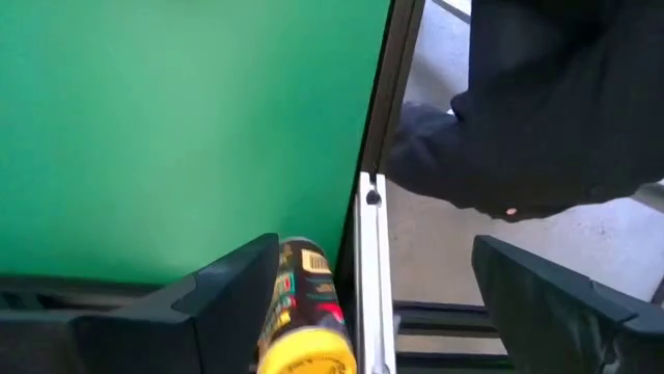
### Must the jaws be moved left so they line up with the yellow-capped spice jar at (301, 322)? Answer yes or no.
Yes.

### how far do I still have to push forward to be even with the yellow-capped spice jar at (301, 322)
4.1 centimeters.

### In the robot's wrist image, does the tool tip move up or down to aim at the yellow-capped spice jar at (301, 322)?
Down.

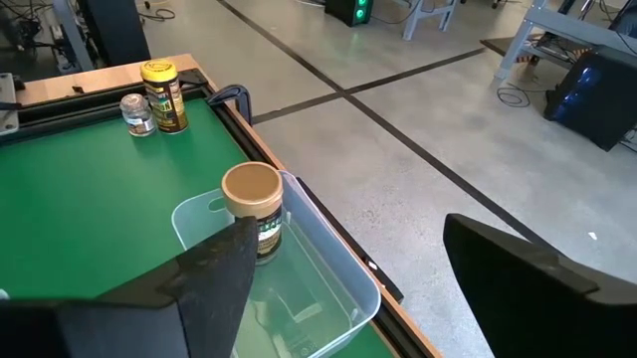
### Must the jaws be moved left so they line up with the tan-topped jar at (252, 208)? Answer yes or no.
Yes.

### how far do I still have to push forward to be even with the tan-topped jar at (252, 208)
18.1 centimeters.

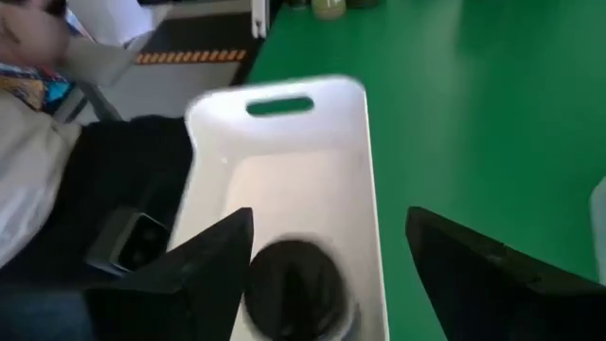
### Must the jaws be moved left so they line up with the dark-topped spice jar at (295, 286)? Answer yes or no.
Yes.

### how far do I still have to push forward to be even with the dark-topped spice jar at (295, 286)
1.6 centimeters.

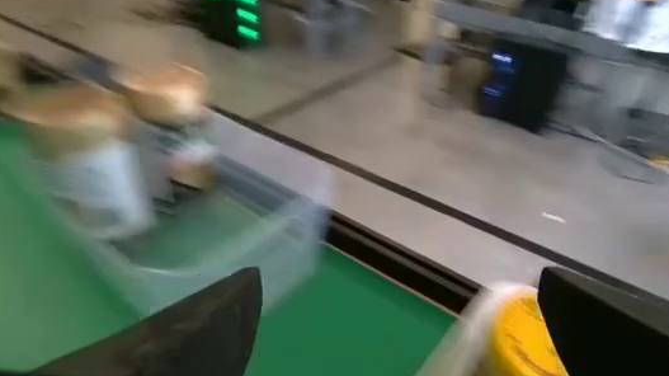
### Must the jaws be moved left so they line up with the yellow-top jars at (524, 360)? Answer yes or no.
No.

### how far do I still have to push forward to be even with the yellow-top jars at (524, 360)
3.0 centimeters.

